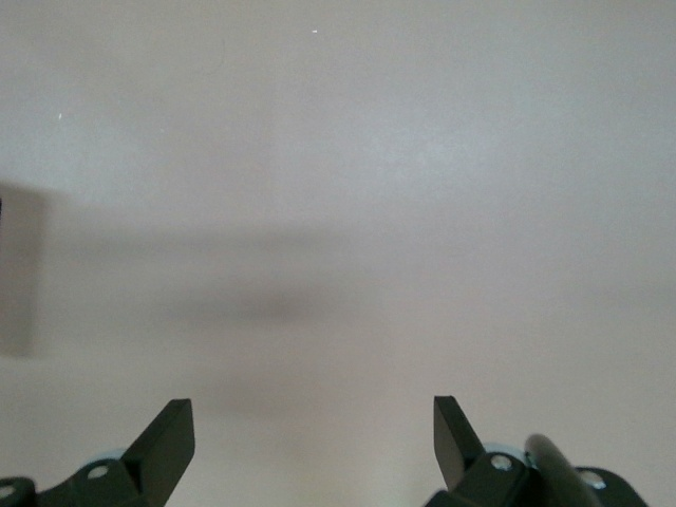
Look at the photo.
Measured from the camera, the surface at (575, 266) is 0.57m away.
Going straight from the surface at (575, 266) to the surface at (597, 292) covers 0.05m.
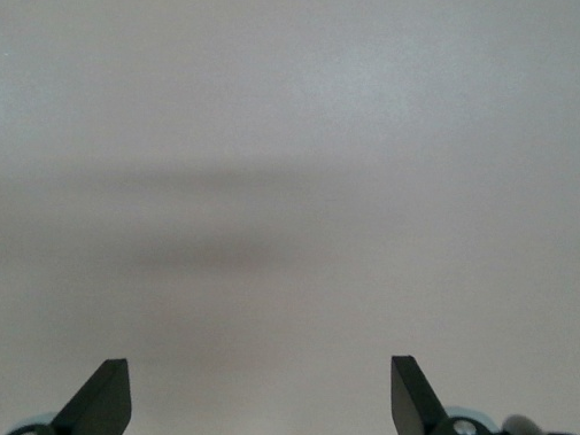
Measured from the camera, the surface at (528, 346) is 0.58m away.
Going straight from the surface at (379, 93) to the surface at (504, 347) covers 0.37m.
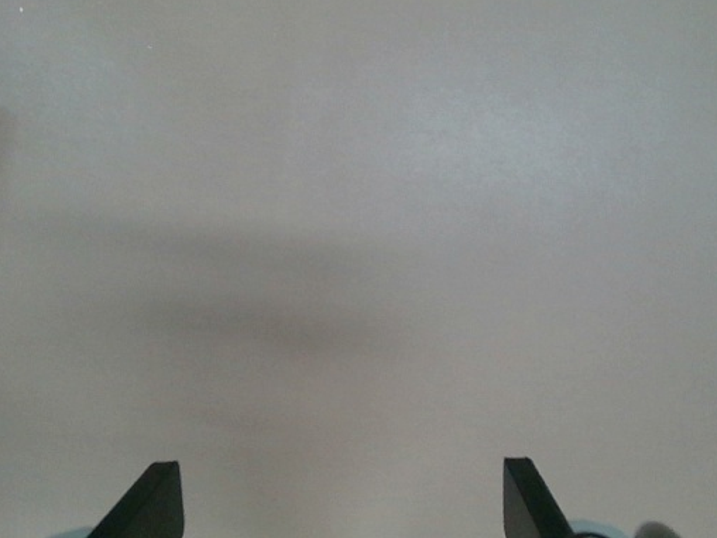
Measured from the camera, the surface at (614, 218) is 0.57m away.
Going straight from the surface at (614, 218) to the surface at (397, 52) covers 0.29m.
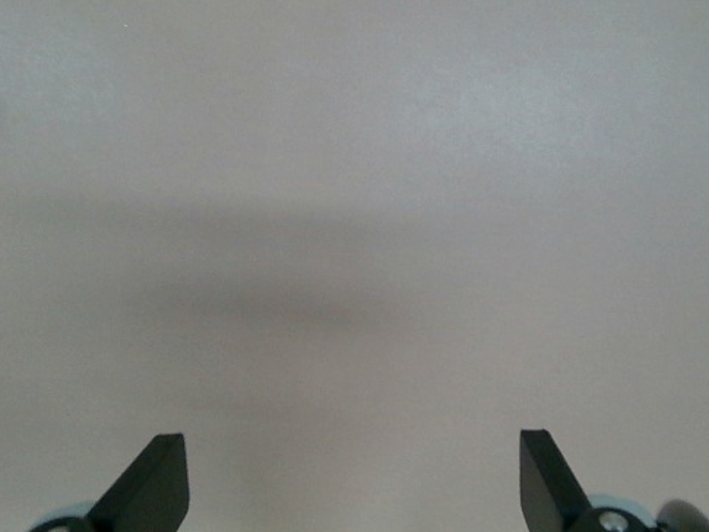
Measured from the camera, the surface at (328, 367) is 0.63m away.
Going straight from the surface at (430, 257) to the surface at (250, 276) covers 0.19m.
